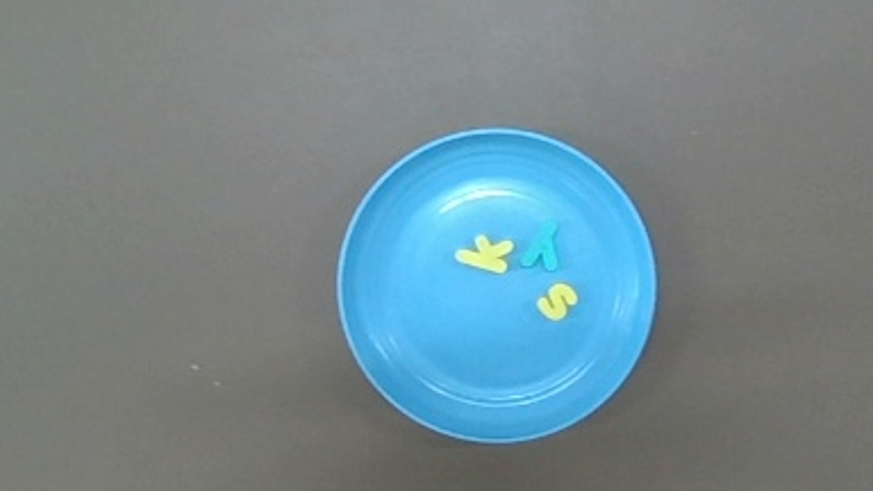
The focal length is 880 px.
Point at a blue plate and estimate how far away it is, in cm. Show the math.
Pixel: (496, 269)
Edge pixels: (339, 286), (655, 286)
Span in pixels = 655 − 339 = 316 px
Real span ≈ 19.7 cm
Distance = focal length × real span / span in pixels = 880 × 19.7 / 316 = 54.9 cm
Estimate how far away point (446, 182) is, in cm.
55.9
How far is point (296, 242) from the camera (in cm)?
57.2
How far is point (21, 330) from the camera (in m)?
0.579
